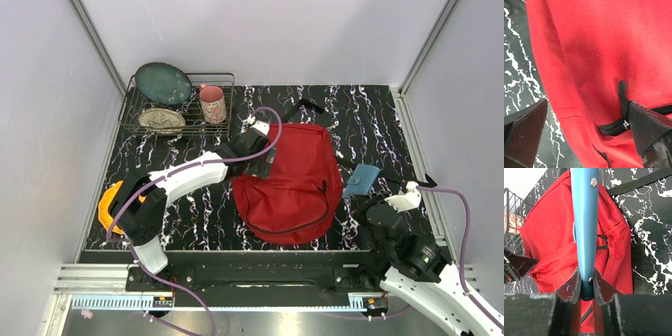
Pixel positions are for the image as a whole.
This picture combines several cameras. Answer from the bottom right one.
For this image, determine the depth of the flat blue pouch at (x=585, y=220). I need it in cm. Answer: The depth is 9.8 centimeters.
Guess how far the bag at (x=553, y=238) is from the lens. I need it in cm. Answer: Approximately 34.4 centimeters.
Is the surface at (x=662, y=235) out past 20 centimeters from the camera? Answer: yep
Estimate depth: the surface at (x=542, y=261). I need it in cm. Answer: Estimated at 34.8 centimeters.
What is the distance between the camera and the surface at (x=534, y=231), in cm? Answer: Roughly 40.5 centimeters from the viewpoint.
